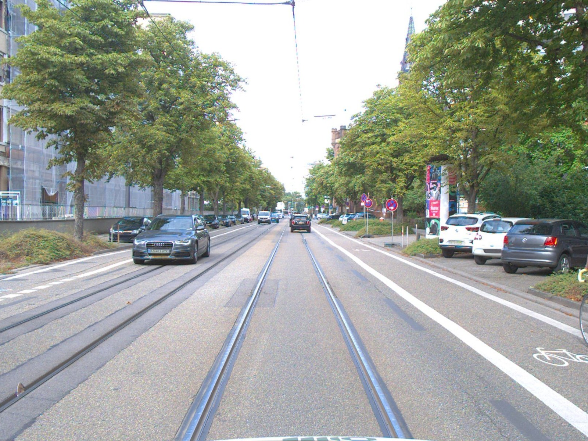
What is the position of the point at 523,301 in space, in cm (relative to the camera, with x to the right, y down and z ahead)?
(433, 145, 1115)

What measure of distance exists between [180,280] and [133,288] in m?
1.53

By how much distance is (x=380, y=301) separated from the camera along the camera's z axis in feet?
34.8

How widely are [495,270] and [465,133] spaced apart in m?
9.22

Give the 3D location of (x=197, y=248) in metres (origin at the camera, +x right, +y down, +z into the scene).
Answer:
(-2.94, 0.82, 18.17)

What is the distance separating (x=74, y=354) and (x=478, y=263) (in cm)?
1550

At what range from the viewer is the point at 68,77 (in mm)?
21406

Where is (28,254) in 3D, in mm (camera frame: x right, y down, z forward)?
(-8392, 1011, 18839)

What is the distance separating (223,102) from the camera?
3530cm

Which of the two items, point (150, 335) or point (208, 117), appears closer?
point (150, 335)

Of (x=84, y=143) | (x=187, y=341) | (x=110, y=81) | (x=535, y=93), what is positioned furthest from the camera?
(x=110, y=81)

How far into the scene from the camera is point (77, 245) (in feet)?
73.2

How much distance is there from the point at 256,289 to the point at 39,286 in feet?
15.7

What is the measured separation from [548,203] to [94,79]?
2082cm

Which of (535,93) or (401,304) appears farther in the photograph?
(535,93)

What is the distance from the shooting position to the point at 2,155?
4462 centimetres

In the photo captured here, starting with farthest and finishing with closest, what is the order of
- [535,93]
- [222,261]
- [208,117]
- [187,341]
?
[208,117] > [222,261] > [535,93] > [187,341]

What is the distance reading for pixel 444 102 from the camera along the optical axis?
27279mm

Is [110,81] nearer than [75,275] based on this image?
No

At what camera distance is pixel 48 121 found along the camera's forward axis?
22.0m

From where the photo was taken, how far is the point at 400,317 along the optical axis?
8.95 m

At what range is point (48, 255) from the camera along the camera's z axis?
754 inches

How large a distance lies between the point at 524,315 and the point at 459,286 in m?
3.93
